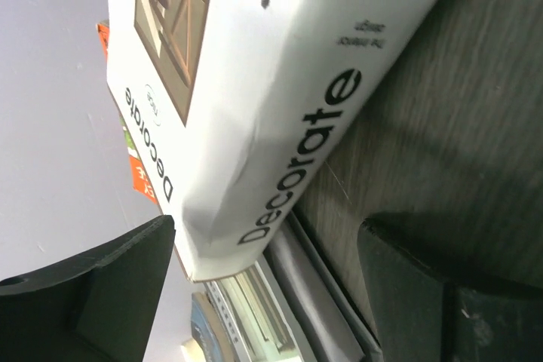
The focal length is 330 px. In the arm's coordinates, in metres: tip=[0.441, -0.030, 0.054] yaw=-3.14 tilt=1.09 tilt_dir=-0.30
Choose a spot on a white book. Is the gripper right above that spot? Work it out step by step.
White book: at (244, 77)
Going straight down, the gripper lands at: (263, 224)
Offset right in the image ≈ 0.015 m, ignoring height (the point only appears left of the landing spot because of the viewpoint)
Offset up in the image ≈ 0.073 m
Image right, in the arm's axes = (cos(yaw), sin(yaw)) = (cos(-3.14), sin(-3.14)) = (-1.000, -0.002)
Image up, in the arm's axes = (-sin(yaw), cos(yaw)) = (0.002, -1.000)
Move = offset right × image right + offset up × image up = 0.015 × (-1.000, -0.002) + 0.073 × (0.002, -1.000) = (-0.015, -0.073) m
Goal = tip + move = (0.441, -0.030) + (-0.015, -0.073) = (0.426, -0.103) m
Length of the move = √((-0.015)² + (-0.073)²) = 0.075 m
Lined up (within 0.02 m)? 0.075 ≥ 0.02, so no
